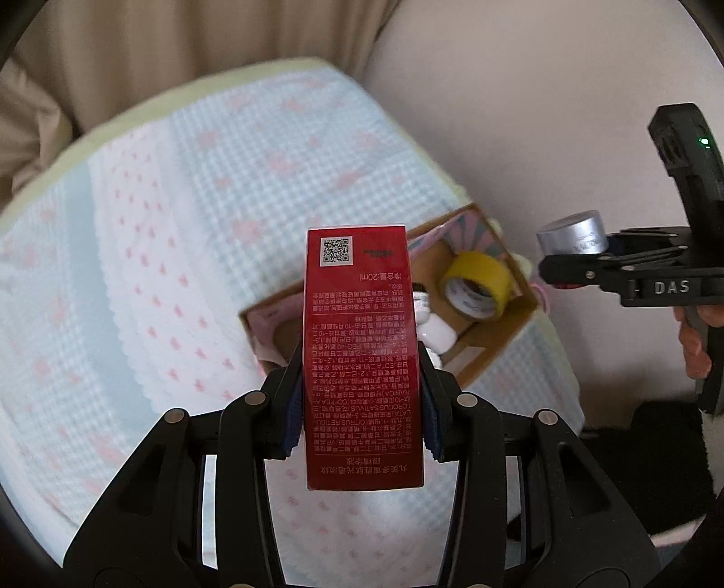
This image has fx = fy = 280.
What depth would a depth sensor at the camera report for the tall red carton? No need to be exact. 94 mm.
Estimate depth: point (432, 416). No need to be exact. 75 mm.
